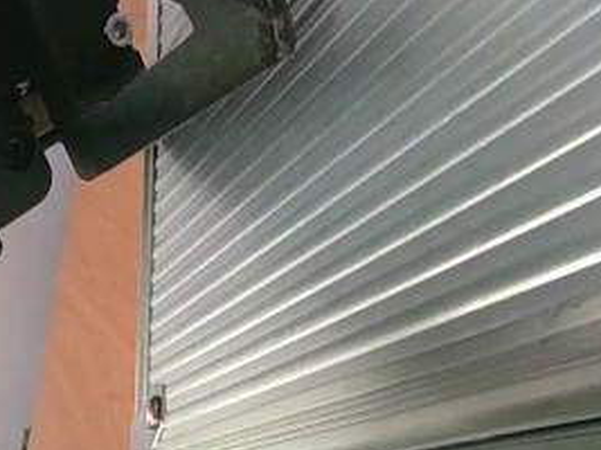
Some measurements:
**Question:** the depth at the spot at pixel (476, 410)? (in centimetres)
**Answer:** About 8.0cm from the camera.

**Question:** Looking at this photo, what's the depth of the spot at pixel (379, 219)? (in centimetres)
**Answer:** About 10.1cm from the camera.

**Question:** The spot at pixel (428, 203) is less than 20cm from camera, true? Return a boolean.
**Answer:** True

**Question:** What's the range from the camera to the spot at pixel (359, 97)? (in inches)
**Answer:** Roughly 4.4in.

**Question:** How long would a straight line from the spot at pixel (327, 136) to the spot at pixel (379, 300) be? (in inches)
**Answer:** Roughly 1.1in in a straight line.

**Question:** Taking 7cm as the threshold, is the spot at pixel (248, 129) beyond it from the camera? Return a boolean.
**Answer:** True

